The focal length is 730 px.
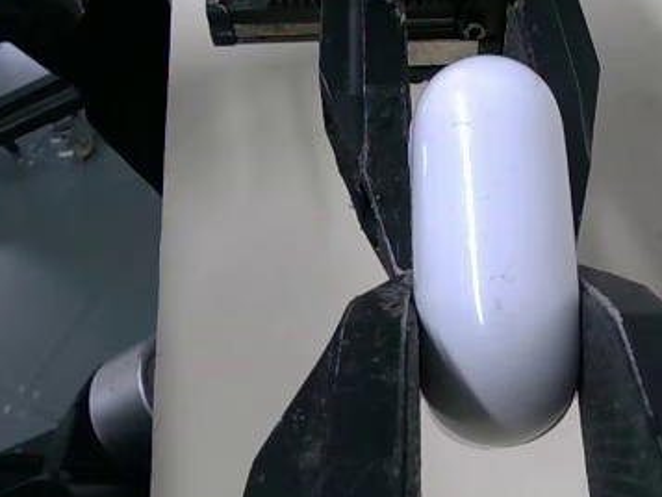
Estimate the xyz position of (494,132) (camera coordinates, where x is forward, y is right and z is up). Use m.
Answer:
(0.090, 0.021, 0.015)

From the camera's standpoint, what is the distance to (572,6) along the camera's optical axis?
136 millimetres

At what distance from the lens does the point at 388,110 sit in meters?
0.120

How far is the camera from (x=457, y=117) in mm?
93

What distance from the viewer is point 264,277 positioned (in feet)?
0.918

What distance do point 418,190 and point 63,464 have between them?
1.339 feet

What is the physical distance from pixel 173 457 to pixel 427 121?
0.199m

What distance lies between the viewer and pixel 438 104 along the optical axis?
0.095 m

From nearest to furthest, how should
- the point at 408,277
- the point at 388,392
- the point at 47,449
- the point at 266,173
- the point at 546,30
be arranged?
the point at 388,392
the point at 408,277
the point at 546,30
the point at 266,173
the point at 47,449

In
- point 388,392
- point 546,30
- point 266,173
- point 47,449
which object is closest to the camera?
point 388,392

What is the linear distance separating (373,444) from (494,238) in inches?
1.20

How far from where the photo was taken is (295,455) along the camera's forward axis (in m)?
0.066

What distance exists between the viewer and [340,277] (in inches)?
10.41

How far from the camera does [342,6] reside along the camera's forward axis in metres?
0.139

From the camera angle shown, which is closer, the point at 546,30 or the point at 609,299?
the point at 609,299

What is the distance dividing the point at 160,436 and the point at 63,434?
0.749 ft

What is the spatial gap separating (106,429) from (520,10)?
0.374 m

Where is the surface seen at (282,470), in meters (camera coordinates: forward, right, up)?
(0.066, -0.004, -0.019)

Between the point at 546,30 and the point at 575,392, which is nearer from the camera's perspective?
the point at 575,392

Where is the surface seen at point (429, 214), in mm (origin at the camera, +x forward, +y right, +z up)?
(90, 12, 4)

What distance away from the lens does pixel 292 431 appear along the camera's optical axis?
69 millimetres

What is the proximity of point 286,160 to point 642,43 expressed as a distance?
0.493ft
